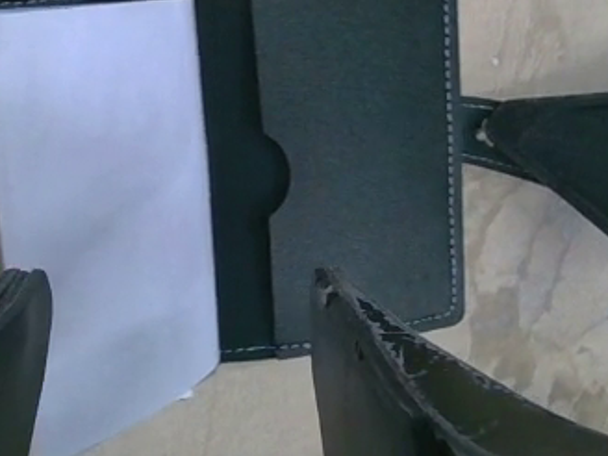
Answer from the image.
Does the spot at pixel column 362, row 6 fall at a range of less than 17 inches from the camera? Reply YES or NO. YES
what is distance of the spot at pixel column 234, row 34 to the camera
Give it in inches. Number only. 7.6
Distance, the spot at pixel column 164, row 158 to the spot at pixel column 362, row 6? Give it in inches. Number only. 2.6
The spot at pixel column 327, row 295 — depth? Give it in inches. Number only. 5.2
